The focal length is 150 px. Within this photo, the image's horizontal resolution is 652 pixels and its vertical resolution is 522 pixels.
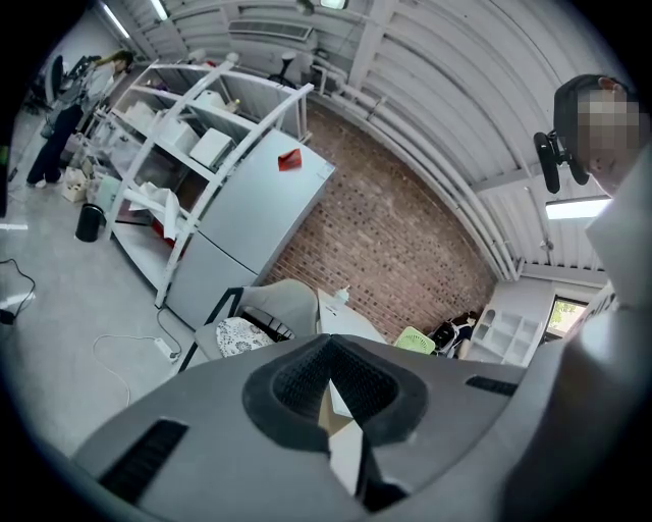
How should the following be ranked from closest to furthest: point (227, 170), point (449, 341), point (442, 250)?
1. point (227, 170)
2. point (449, 341)
3. point (442, 250)

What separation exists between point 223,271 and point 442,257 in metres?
2.41

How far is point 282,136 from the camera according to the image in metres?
0.85

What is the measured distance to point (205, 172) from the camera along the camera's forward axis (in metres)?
0.76

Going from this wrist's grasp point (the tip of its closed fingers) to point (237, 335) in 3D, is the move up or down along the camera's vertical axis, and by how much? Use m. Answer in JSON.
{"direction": "down", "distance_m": 0.322}

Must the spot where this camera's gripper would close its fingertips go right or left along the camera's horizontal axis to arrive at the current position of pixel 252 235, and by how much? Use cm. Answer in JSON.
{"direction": "left", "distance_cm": 47.2}

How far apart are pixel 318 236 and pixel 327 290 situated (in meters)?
0.57

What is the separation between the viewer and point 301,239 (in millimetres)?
1543

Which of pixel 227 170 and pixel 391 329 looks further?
pixel 391 329

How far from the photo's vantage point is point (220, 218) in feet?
2.78

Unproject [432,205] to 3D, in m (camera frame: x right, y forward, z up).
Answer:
(1.364, 1.736, 0.697)

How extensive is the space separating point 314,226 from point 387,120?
142.4 centimetres

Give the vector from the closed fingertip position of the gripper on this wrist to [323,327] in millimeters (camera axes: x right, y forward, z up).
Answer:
(-28, 552, -258)

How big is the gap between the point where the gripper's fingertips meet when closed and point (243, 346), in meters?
0.73

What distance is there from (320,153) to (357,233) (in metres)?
0.98

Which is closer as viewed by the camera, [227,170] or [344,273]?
[227,170]

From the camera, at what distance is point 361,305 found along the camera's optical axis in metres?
1.69

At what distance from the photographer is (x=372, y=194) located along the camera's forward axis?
63.60 inches

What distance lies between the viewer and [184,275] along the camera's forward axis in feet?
2.74

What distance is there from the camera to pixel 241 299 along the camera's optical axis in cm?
78.0

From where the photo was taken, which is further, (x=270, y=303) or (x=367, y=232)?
(x=367, y=232)

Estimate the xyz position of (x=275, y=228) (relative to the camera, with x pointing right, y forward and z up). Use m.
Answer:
(-0.319, 0.909, 0.183)

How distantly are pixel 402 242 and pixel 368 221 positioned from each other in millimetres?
493

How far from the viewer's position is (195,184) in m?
1.31

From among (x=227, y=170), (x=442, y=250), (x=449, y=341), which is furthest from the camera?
(x=442, y=250)

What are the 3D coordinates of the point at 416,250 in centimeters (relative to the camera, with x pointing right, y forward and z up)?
(107.9, 174.0, 10.4)

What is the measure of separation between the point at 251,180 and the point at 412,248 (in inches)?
69.72
